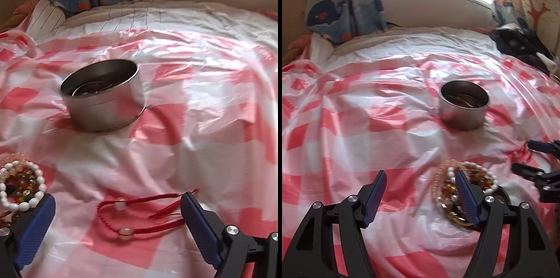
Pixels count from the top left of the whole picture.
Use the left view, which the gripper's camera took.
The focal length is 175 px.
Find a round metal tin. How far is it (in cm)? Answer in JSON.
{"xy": [103, 101], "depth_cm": 16.5}
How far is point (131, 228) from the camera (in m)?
0.12
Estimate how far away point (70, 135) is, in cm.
18.7
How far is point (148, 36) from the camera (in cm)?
34.2
